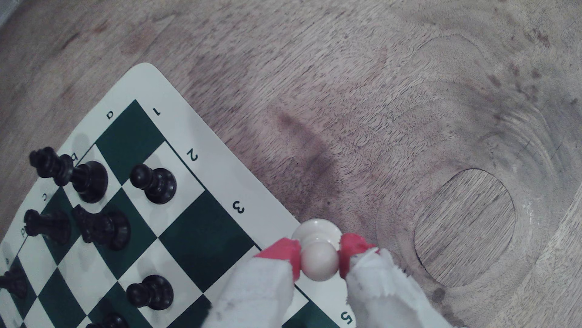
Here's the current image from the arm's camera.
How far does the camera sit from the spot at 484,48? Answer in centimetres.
That's 19.7 cm.
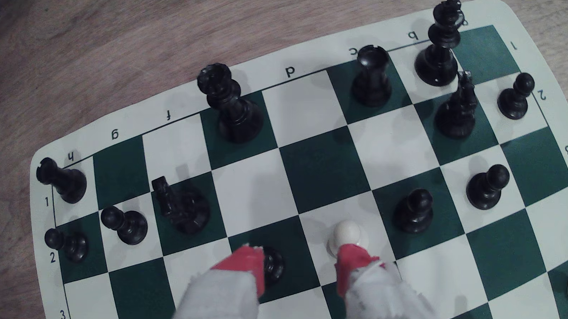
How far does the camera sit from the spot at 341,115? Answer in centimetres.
That's 22.7 cm.
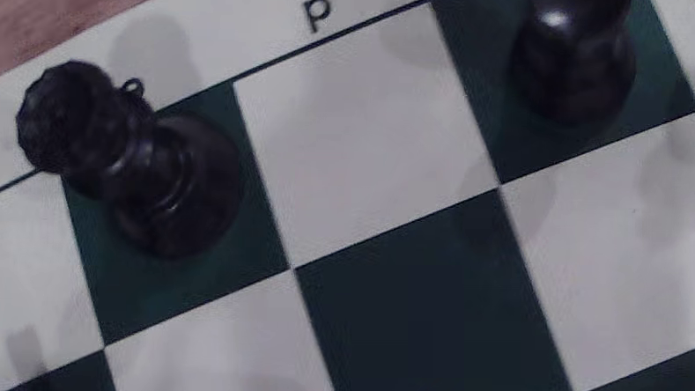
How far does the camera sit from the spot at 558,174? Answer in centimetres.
That's 18.0 cm.
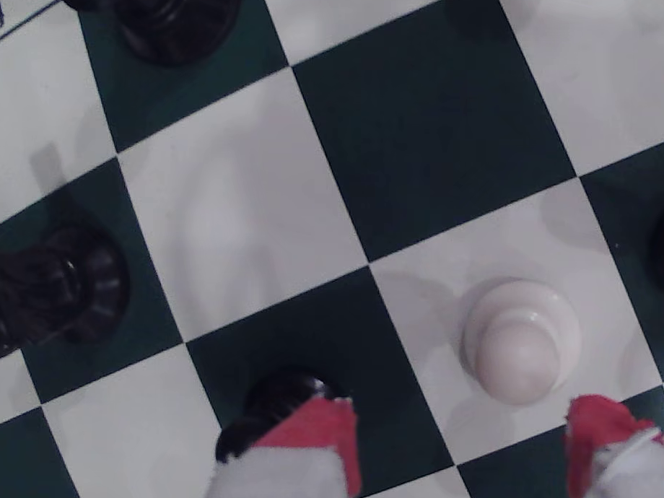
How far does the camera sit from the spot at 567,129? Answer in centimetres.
That's 14.0 cm.
